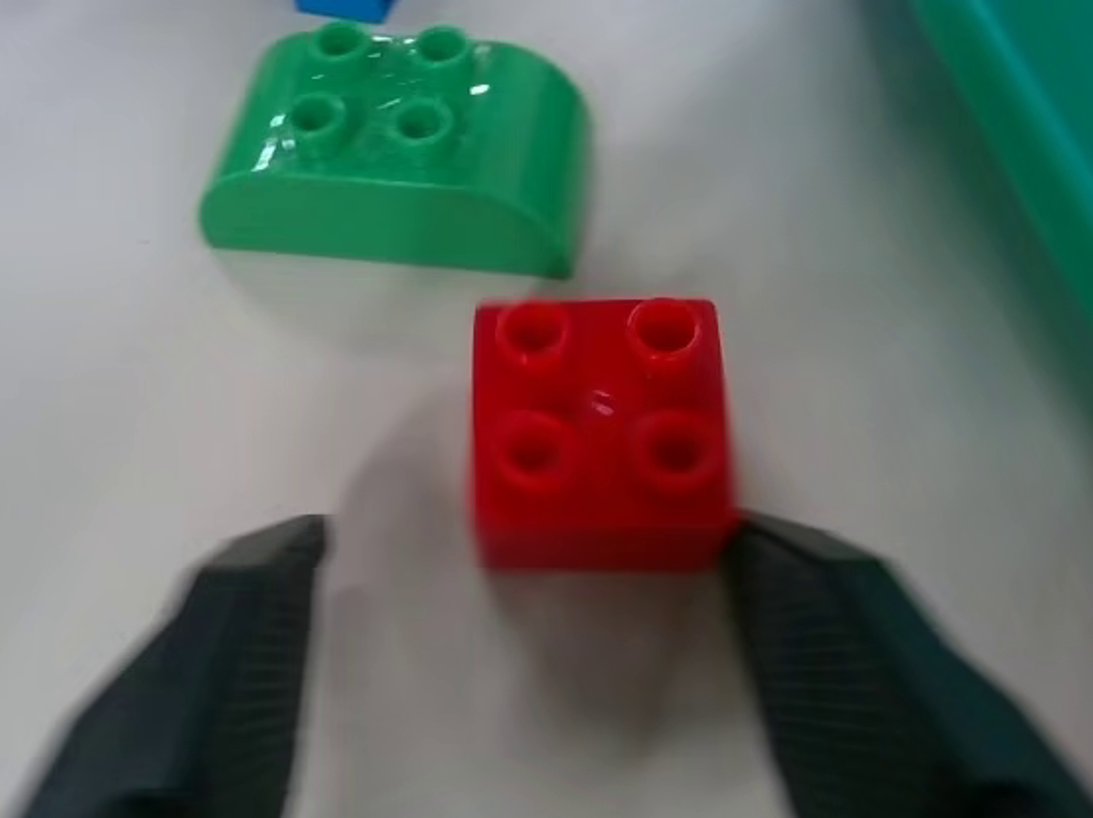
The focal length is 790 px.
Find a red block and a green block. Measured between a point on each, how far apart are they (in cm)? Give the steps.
Red block: pixel (600, 432), depth ≈ 9.1 cm
Green block: pixel (429, 148), depth ≈ 11.1 cm
Gap in the image plane ≈ 4.6 cm
Depth gap = 11.1 - 9.1 = 2.0 cm
Distance = sqrt(gap in the image plane^2 + depth gap^2) = sqrt(4.6^2 + 2.0^2) = 5.0 cm
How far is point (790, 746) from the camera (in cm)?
7.9
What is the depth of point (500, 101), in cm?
11.6
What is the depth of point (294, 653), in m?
0.086
